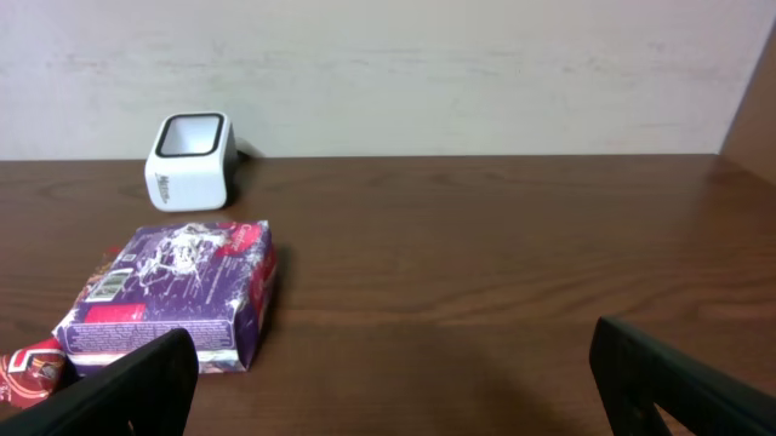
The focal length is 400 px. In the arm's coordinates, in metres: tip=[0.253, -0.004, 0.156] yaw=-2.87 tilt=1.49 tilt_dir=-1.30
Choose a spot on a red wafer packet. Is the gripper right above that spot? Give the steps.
Red wafer packet: at (30, 367)
Going straight down, the gripper lands: below the image
Gap right in the image: about -0.222 m
Gap up in the image: about 0.100 m
Image right, in the arm's axes = (cos(yaw), sin(yaw)) = (cos(-2.87), sin(-2.87)) = (-0.963, -0.268)
Image up, in the arm's axes = (-sin(yaw), cos(yaw)) = (0.268, -0.963)
Move = gap right * image right + gap up * image up = -0.222 * (-0.963, -0.268) + 0.100 * (0.268, -0.963) = (0.241, -0.037) m
New position = tip + move = (0.253, -0.004) + (0.241, -0.037) = (0.494, -0.041) m
Distance to move = sqrt(0.241^2 + (-0.037)^2) = 0.244 m
Lined up (within 0.02 m)? 0.244 >= 0.02, so no
